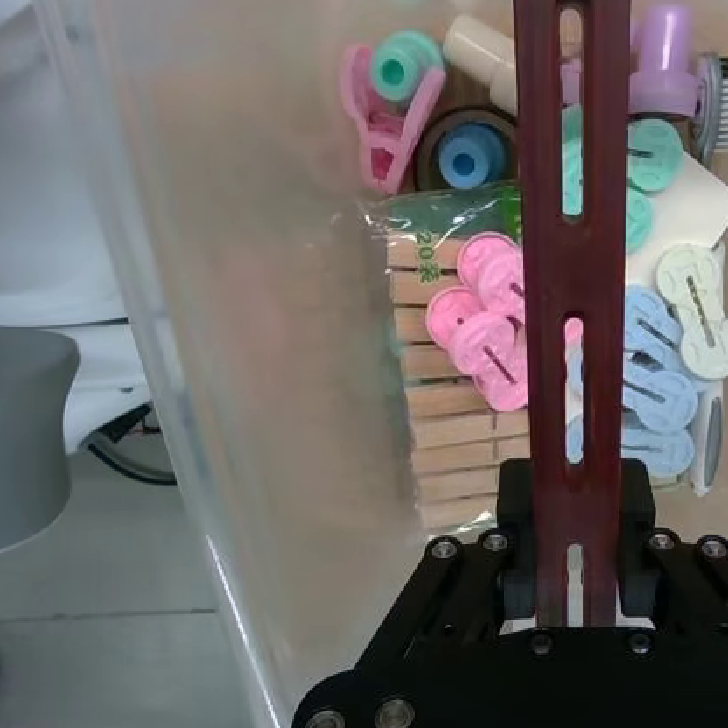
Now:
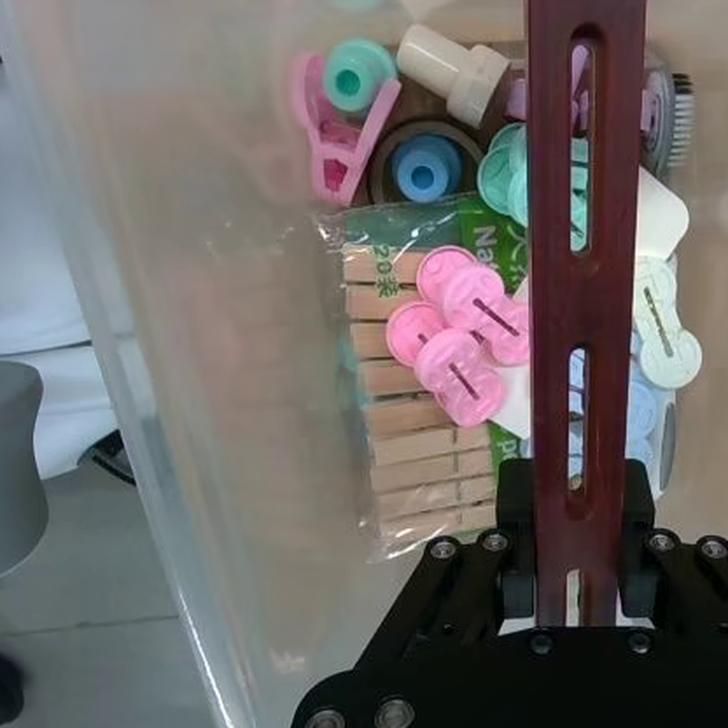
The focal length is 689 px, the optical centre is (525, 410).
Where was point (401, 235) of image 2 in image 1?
[443, 221]
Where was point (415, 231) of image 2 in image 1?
[457, 218]
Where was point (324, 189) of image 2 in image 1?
[372, 178]
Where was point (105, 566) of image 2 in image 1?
[89, 556]
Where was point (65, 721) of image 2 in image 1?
[31, 716]
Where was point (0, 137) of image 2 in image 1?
[42, 109]
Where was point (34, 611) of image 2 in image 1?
[10, 599]
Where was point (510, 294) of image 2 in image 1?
hidden
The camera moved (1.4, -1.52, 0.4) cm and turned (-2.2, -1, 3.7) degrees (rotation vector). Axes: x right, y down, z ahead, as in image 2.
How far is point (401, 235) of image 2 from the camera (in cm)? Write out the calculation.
Match in image 1: (443, 221)
Lens distortion: small
Corrected for the turn = (443, 221) rotated by (2.2, 1, -3.7) degrees = (441, 198)
Disparity in x = 441 - 401 = 40 px
Pixels from centre = 441 - 525 = -84 px
Depth = (focal length * move right - pixels from centre * move ahead) / disparity = (689 * 1.4 - (-84) * 0.4) / 40 = (964.6 - (-33.6)) / 40 = 998.2 / 40 = 25.0 cm
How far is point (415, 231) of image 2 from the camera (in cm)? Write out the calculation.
Match in image 1: (457, 218)
Lens distortion: small
Corrected for the turn = (457, 218) rotated by (2.2, 1, -3.7) degrees = (455, 194)
Disparity in x = 455 - 415 = 40 px
Pixels from centre = 455 - 525 = -70 px
Depth = (focal length * move right - pixels from centre * move ahead) / disparity = (689 * 1.4 - (-70) * 0.4) / 40 = (964.6 - (-28)) / 40 = 992.6 / 40 = 24.8 cm
